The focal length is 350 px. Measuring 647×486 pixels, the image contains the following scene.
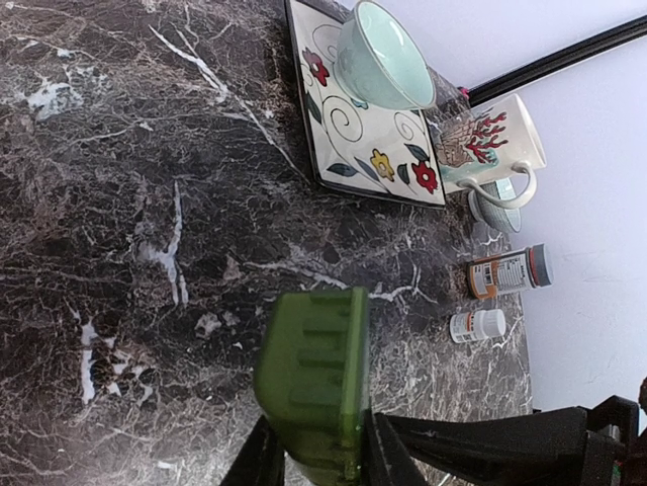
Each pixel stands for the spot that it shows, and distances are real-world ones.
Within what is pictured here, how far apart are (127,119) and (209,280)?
0.350 ft

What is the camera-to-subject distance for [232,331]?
191 millimetres

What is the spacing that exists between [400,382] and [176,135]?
0.857 ft

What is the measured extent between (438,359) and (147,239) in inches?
11.65

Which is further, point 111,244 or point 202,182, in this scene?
point 202,182

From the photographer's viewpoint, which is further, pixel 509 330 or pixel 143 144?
pixel 509 330

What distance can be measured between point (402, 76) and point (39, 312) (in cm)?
35.5

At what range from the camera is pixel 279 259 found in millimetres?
227

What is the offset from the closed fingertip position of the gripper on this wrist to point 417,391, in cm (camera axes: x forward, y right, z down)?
(20.2, 9.3, 8.3)

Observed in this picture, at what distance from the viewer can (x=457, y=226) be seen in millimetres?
434

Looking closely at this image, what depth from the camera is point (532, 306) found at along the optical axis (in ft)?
2.068

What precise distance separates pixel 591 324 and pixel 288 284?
66.3cm

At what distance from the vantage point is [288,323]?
79mm

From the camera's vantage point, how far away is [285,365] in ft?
0.229

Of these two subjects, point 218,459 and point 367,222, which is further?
point 367,222

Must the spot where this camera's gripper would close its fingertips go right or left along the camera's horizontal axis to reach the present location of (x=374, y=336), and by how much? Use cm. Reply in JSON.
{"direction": "right", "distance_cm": 4.6}

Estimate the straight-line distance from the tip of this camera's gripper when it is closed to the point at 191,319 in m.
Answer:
0.110

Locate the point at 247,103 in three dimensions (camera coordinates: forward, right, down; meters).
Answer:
(0.239, -0.050, -0.104)

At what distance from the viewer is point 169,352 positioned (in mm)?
164

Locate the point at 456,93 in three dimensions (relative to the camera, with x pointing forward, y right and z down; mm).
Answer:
(611, 283, -301)

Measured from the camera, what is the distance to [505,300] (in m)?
0.516

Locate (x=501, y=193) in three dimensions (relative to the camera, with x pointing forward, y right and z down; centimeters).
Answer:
(49.5, 29.9, -8.1)

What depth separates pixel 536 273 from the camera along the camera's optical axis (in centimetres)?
34.8

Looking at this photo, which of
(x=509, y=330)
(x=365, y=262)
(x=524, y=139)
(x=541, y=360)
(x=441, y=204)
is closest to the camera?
(x=365, y=262)

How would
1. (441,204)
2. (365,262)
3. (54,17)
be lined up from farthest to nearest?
1. (441,204)
2. (365,262)
3. (54,17)

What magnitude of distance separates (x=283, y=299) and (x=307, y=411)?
0.031 m

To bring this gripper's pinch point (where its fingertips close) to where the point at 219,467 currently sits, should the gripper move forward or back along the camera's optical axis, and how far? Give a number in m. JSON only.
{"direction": "forward", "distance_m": 0.070}
